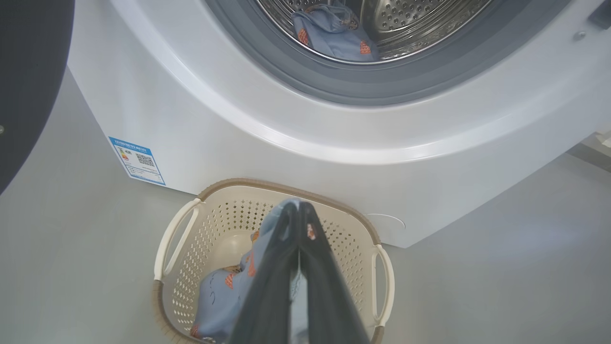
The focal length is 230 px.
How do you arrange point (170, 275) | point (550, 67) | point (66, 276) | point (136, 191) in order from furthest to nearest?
point (136, 191) → point (66, 276) → point (170, 275) → point (550, 67)

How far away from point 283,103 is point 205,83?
0.299 feet

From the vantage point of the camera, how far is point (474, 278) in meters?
0.506

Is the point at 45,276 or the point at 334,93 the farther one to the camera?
the point at 45,276

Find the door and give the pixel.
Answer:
(28,71)

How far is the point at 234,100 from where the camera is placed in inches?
11.04

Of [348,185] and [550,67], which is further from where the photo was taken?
[348,185]

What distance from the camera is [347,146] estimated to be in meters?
0.313

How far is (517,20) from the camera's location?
18.6cm

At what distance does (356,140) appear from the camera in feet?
0.997

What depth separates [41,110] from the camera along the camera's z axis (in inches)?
6.59

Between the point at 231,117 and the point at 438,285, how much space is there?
0.519 metres

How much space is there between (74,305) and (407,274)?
0.578 metres

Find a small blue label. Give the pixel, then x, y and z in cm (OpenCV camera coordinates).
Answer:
(137, 160), at (-26.9, -1.1, 37.7)

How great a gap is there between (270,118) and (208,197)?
0.143 meters

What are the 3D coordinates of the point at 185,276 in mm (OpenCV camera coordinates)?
(-160, 150, 317)

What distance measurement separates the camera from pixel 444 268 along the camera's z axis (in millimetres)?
502

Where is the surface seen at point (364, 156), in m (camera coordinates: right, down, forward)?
(0.084, -0.014, 0.311)

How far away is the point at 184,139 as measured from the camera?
0.323 metres
